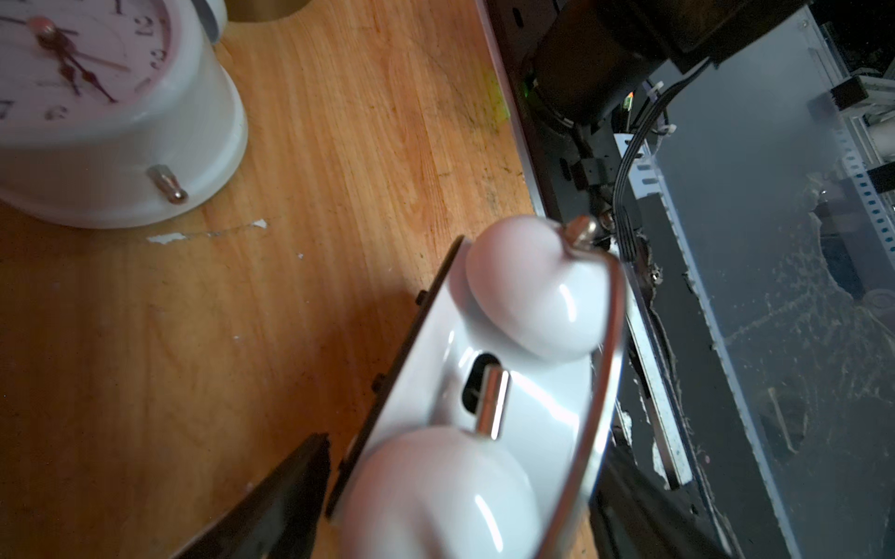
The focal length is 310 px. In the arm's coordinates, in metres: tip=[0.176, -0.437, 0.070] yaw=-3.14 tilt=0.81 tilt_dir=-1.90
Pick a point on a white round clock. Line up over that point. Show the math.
White round clock: at (126, 131)
Spot straight below the gripper: (415, 421)
Error right in the image ~ -0.102 m
Error up in the image ~ 0.086 m
Image right, in the arm's axes = (cos(yaw), sin(yaw)) = (cos(-3.14), sin(-3.14)) = (-1.000, -0.002)
Image up, in the arm's axes = (-sin(yaw), cos(yaw)) = (0.002, -1.000)
Move = error right * image right + error up * image up = -0.102 * (-1.000, -0.002) + 0.086 * (0.002, -1.000) = (0.102, -0.086) m
New position = tip + move = (0.176, -0.437) + (0.102, -0.086) = (0.278, -0.523) m
Distance to move = sqrt(0.102**2 + (-0.086)**2) = 0.133 m
Already lined up (within 0.02 m)? 0.133 >= 0.02, so no
